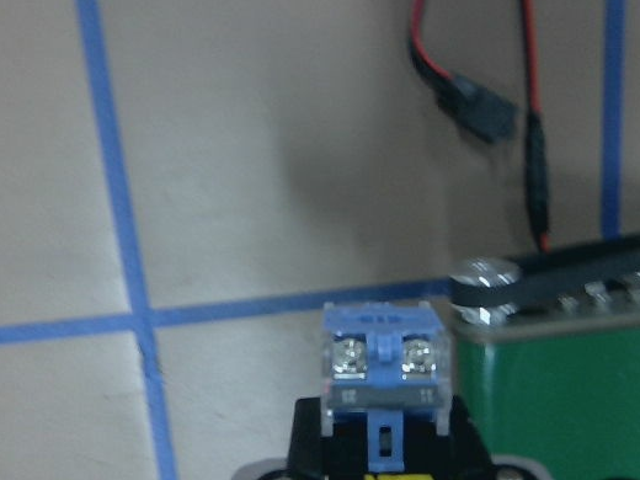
Point (6, 186) sits 27.1 cm from the camera.
The depth of point (325, 26) is 25.9 cm.
Point (25, 240) is at a depth of 27.8 cm.
The Euclidean distance from point (440, 1) to point (325, 26) measures 5.4 cm.
The estimated depth of point (606, 31) from the camera is 26.4 cm.
